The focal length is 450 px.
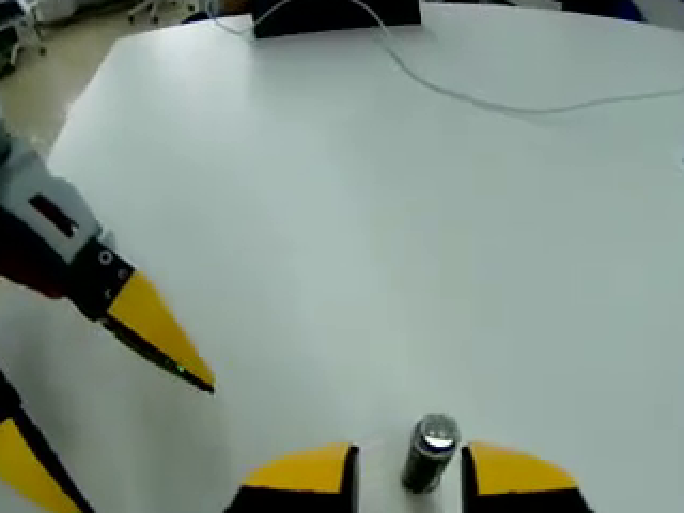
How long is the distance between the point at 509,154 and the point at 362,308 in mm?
190

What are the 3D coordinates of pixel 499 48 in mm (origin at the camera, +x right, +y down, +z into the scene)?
(193, -266, 503)

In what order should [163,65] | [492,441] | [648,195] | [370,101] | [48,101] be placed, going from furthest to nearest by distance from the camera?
[48,101]
[163,65]
[370,101]
[648,195]
[492,441]

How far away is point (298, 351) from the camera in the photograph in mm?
217

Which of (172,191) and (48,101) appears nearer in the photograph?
(172,191)

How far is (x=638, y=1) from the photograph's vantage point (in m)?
1.882

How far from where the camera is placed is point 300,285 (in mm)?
246

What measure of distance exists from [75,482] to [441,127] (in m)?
0.357

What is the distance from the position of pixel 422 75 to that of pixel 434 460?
1.287 feet

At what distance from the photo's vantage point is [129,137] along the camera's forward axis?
0.362 m

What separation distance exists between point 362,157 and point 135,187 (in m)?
0.173

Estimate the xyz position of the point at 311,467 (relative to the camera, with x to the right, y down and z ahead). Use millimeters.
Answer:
(-8, 46, 90)

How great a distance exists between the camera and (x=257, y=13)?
49.8cm

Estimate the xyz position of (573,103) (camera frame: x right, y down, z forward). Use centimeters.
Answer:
(23.7, -15.9, 40.3)

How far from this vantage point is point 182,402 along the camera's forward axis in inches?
7.79

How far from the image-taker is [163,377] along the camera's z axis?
0.679 ft

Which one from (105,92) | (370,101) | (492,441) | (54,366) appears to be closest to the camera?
(492,441)

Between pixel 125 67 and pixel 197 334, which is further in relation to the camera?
pixel 125 67

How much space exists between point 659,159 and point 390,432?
35.2 cm

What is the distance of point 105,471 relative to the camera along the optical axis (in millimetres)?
171

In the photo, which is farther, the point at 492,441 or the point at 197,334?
the point at 197,334

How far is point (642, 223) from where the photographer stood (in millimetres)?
275

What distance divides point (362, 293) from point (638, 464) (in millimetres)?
168
